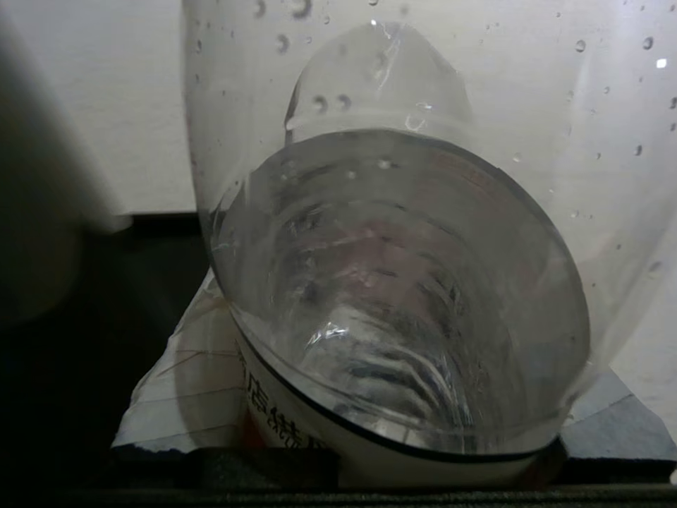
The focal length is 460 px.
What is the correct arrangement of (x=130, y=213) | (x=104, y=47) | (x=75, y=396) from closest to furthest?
(x=75, y=396) → (x=130, y=213) → (x=104, y=47)

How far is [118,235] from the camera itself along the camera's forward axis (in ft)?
0.85

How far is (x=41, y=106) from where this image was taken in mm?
312

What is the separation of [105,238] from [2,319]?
2.57 inches

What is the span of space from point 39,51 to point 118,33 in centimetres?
6.1

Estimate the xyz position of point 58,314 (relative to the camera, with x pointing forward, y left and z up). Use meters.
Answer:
(0.229, 0.145, -0.031)

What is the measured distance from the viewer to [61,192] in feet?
0.89

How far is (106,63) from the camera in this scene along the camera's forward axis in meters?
0.34

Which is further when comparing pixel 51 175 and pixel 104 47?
pixel 104 47

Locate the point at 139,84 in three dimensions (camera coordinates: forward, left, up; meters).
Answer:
(0.331, 0.148, 0.126)

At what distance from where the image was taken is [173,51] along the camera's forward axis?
357mm

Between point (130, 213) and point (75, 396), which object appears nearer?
point (75, 396)

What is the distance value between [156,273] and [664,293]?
11.10 inches

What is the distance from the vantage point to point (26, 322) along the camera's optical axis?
224mm

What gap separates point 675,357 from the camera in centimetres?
23.6

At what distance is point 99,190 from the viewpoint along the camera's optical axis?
276 mm

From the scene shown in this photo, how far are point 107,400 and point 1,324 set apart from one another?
0.234 feet
